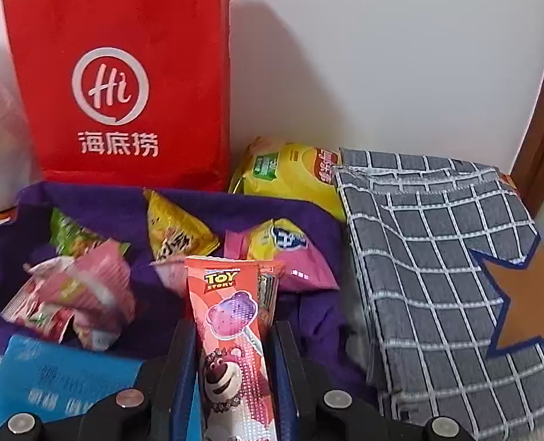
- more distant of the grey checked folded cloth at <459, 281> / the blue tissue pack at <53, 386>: the grey checked folded cloth
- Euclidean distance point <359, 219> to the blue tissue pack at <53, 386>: 285 mm
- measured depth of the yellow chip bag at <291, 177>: 403 mm
